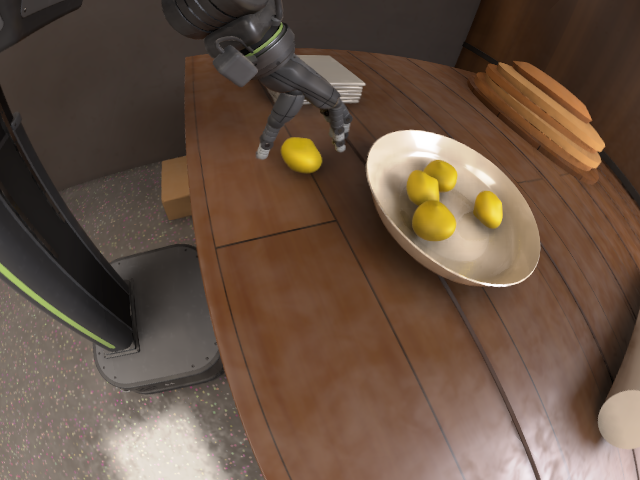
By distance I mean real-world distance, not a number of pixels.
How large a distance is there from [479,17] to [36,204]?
229.6 centimetres

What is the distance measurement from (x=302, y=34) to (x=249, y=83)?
0.958 meters

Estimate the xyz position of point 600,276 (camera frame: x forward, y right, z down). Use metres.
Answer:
(0.361, 0.571, 0.074)

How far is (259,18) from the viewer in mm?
168

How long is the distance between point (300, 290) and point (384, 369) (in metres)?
0.110

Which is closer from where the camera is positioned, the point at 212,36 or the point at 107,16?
the point at 212,36

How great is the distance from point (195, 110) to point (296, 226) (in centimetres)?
31.2

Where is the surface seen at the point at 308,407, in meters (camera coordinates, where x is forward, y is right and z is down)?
(0.204, -0.010, 0.139)

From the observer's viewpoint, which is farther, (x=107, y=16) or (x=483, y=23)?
(x=483, y=23)

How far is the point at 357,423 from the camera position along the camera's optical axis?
200 millimetres

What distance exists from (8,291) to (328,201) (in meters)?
1.712

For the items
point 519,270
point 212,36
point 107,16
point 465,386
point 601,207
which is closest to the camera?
point 212,36

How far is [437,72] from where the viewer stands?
2.645 feet

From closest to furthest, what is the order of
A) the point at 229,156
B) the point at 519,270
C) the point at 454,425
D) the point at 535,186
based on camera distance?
the point at 454,425 → the point at 519,270 → the point at 229,156 → the point at 535,186

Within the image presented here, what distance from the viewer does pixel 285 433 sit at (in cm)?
18.8

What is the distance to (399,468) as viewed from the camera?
0.583 ft

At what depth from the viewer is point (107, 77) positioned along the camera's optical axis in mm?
892

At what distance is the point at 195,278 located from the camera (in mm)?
807

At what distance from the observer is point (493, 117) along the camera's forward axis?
2.165ft

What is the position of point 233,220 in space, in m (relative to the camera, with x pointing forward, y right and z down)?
(0.302, -0.097, -0.022)

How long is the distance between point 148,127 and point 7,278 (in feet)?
4.094

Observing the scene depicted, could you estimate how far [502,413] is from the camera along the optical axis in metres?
0.211

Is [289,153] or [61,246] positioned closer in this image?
[289,153]
